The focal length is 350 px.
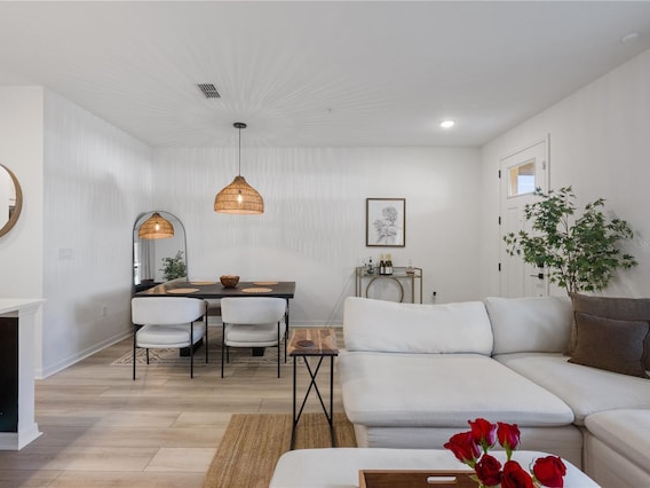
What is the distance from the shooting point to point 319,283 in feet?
17.8

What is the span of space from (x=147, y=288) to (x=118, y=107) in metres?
2.54

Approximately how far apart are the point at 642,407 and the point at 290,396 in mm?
2229

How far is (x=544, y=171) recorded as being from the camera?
394 cm

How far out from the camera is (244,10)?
86.9 inches

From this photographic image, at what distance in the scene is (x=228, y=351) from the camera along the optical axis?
12.6 ft

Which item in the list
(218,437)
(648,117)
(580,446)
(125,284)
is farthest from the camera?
(125,284)

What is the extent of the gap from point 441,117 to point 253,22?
2582 mm

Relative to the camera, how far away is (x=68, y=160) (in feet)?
11.6

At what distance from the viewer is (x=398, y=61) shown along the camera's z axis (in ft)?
9.27

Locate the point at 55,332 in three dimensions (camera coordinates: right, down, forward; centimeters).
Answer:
(-267, 88, 334)

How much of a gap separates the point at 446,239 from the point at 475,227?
0.48 m

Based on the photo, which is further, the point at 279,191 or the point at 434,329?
the point at 279,191

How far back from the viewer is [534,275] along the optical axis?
4.12 m

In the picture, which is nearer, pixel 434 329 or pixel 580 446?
pixel 580 446

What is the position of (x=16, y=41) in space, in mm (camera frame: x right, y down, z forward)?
(-2285, -1495, 2488)

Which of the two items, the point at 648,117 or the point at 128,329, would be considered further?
the point at 128,329

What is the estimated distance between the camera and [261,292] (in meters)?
3.64

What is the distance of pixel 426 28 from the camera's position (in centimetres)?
240

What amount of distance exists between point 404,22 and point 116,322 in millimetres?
4557

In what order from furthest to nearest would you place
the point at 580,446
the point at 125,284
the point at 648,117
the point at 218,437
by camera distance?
the point at 125,284 > the point at 648,117 > the point at 218,437 > the point at 580,446

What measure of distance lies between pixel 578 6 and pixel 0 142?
15.6 feet

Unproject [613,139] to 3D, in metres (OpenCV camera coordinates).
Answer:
(2.43, -0.88, 3.01)
